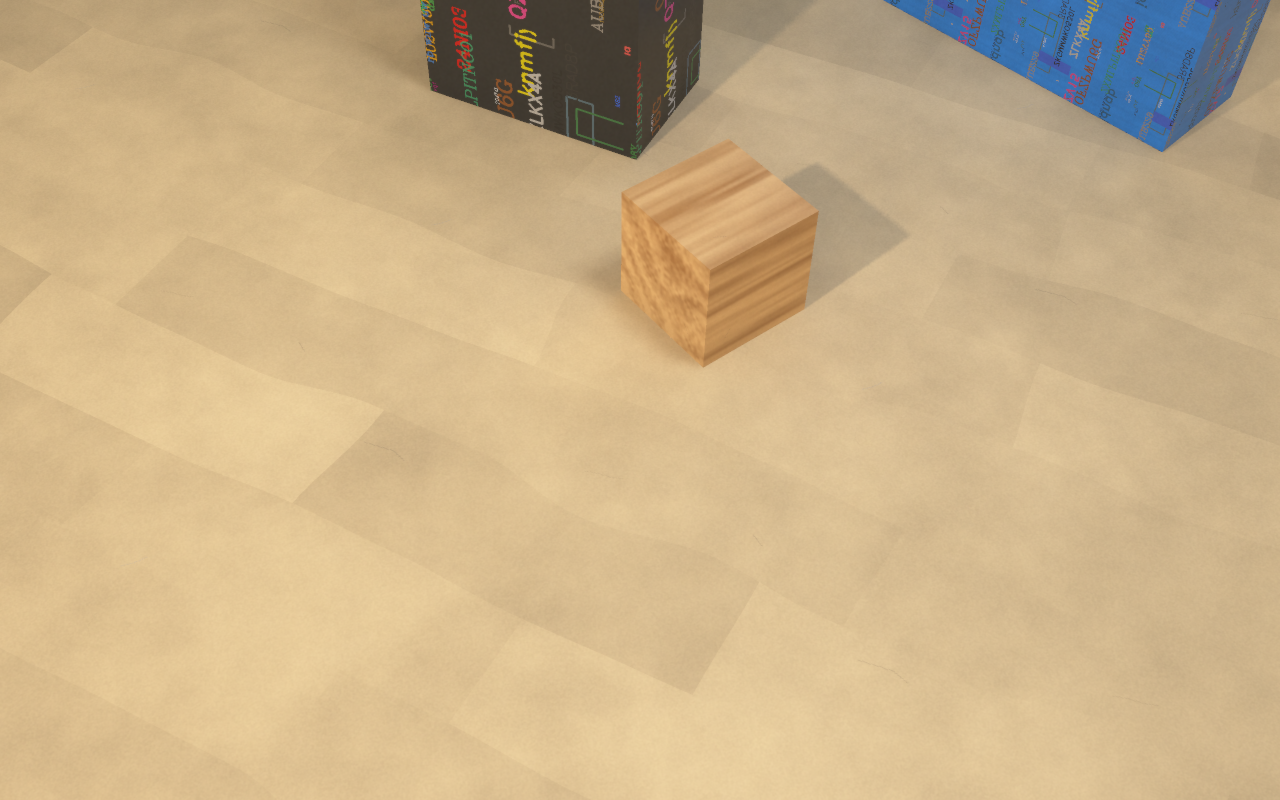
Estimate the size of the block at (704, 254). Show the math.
True size ≈ 7.7 cm
Opposite edges: (630, 298), (802, 198)
Size in pixels = √((802 - 630)² + (298 - 198)²) = 199 px
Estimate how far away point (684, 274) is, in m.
0.50
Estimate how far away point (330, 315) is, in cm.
53.7
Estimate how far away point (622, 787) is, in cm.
41.5
